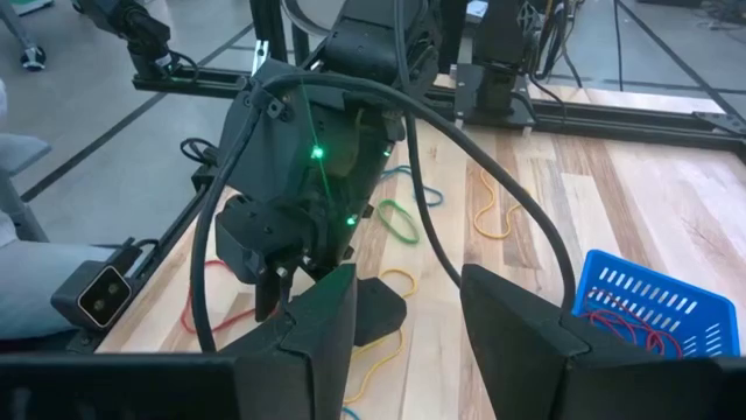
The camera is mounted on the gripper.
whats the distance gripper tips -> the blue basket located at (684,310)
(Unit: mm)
About 351 millimetres.

